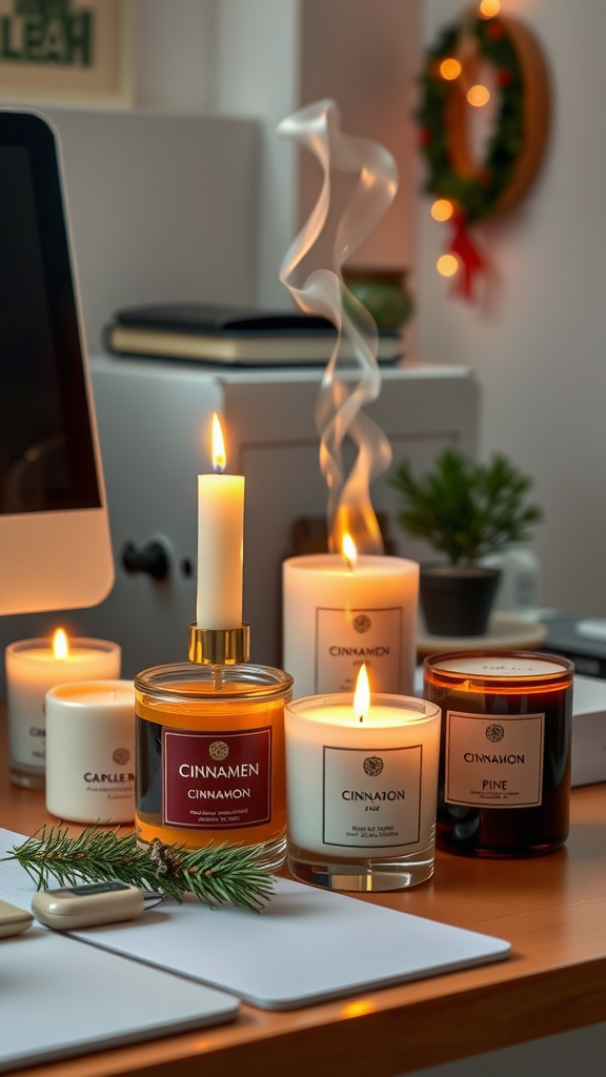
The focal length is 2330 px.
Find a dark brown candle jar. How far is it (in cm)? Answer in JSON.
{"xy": [502, 751], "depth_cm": 109.6}
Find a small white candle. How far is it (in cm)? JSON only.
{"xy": [220, 543], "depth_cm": 108.1}
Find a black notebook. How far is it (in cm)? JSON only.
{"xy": [230, 334], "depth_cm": 150.4}
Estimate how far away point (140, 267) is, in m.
1.683
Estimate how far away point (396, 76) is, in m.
1.799
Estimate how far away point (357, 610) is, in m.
1.178
